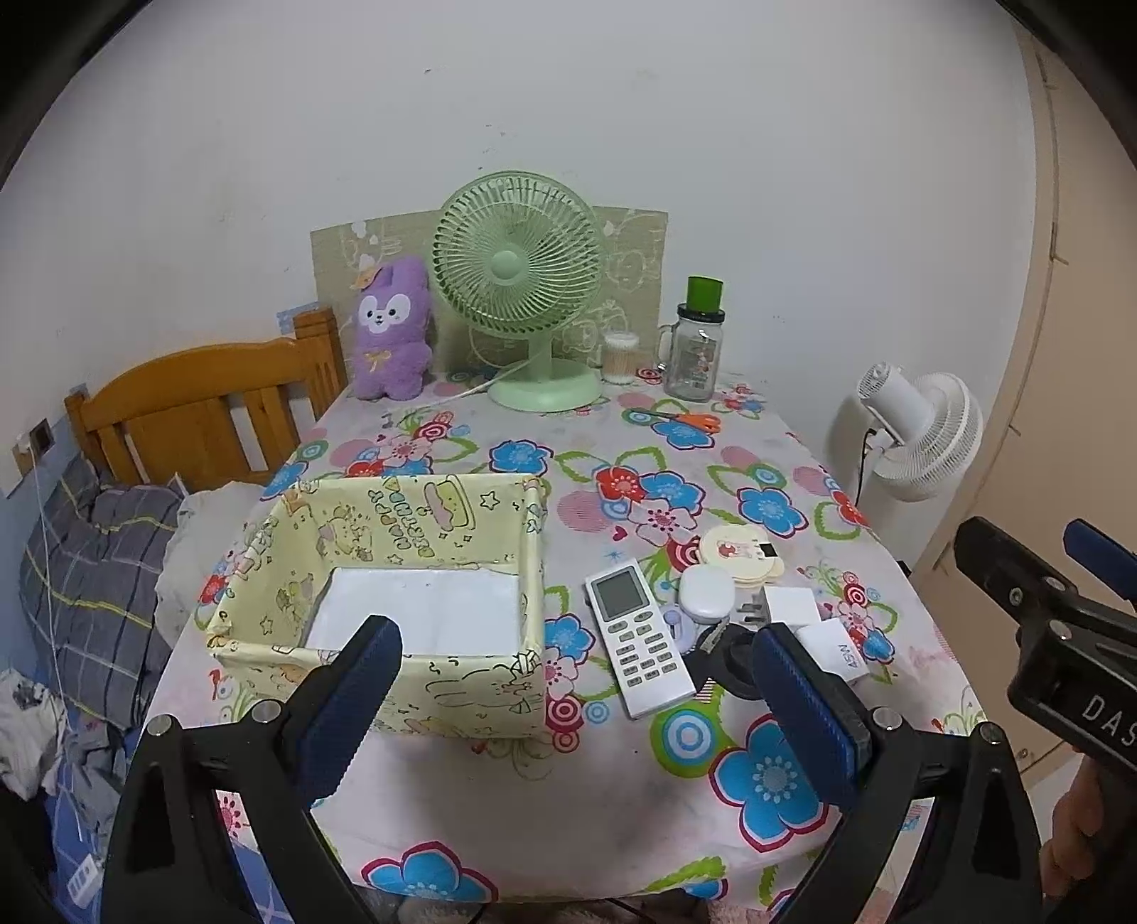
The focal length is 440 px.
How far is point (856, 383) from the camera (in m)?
0.784
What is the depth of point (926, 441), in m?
0.615
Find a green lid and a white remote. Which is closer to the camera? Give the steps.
Green lid: at (704, 293), depth ≈ 54.6 cm
White remote: at (653, 678), depth ≈ 25.6 cm
Depths: 25.6 < 54.6
Closer: white remote
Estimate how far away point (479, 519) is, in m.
0.317
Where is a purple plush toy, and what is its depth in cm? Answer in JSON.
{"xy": [392, 354], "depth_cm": 58.8}
